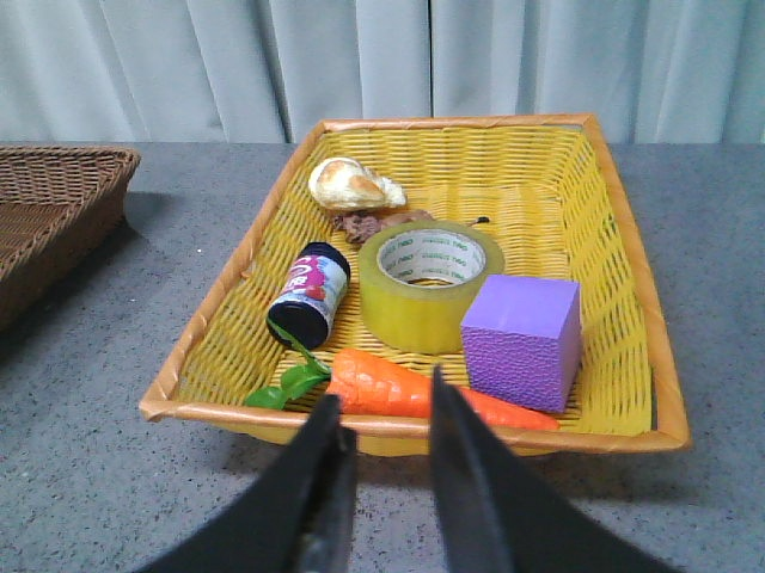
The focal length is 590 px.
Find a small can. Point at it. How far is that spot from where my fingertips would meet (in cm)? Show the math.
Where the fingertips would meet: at (393, 434), depth ≈ 11.7 cm
Small can: at (304, 309), depth ≈ 41.5 cm
Forward = object depth − fingertip depth = 41.5 − 11.7 = 29.8 cm
Right of the fingertips ≈ -5.5 cm
Down from the fingertips ≈ -0.6 cm
Total distance = √(forward² + right² + down²) = √(29.8² + (-5.5)² + (-0.6)²) = 30.3 cm
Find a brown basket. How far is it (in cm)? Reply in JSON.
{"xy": [62, 193], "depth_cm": 65.1}
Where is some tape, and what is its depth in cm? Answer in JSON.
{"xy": [423, 269], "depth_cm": 49.5}
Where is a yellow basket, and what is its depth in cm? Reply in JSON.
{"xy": [538, 173], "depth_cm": 60.0}
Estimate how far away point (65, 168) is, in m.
0.64
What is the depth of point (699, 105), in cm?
67.0
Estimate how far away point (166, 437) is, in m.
0.40
